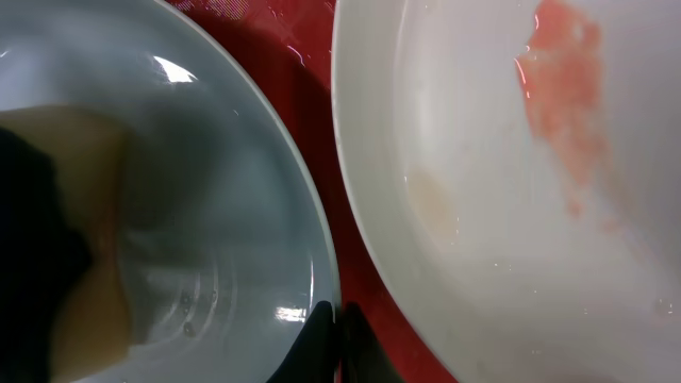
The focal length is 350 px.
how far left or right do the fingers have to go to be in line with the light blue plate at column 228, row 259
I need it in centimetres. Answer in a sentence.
It comes to 3.6 cm left.
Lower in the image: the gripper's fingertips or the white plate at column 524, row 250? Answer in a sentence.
In the image, the gripper's fingertips appear lower than the white plate at column 524, row 250.
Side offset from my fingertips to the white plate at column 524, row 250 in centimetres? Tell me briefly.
Best guess: 5.1 cm right.
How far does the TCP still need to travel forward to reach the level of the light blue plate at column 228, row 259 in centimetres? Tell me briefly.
Roughly 2.2 cm.
